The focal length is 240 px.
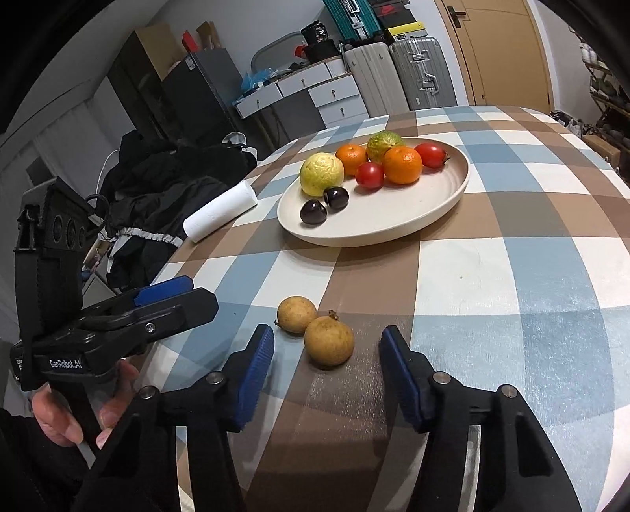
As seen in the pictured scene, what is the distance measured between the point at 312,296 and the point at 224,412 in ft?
0.457

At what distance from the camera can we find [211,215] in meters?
0.370

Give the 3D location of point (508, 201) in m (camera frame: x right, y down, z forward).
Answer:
(0.179, -0.071, 0.181)

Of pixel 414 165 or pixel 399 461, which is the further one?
pixel 414 165

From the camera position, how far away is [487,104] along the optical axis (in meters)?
1.586

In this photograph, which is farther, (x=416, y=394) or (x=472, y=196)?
(x=472, y=196)

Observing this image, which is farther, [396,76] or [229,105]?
[229,105]

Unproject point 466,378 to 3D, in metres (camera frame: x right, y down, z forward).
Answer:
(0.078, 0.059, 0.109)

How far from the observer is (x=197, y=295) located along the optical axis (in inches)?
4.18

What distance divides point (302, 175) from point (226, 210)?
0.543 ft

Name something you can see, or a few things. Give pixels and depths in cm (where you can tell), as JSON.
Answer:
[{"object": "paper towel roll", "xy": [221, 214], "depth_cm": 37.3}, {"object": "yellow-green citrus", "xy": [321, 174], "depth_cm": 26.9}, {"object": "cream plate", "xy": [440, 205]}]

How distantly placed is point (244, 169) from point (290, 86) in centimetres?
133.3

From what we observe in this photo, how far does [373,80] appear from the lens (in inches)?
55.00

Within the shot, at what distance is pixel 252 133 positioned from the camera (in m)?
2.087

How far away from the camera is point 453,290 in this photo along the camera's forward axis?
0.151 metres

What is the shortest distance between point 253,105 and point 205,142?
0.752 metres

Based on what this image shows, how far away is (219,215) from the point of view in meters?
0.373

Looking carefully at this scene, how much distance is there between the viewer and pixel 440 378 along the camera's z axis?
0.075 metres
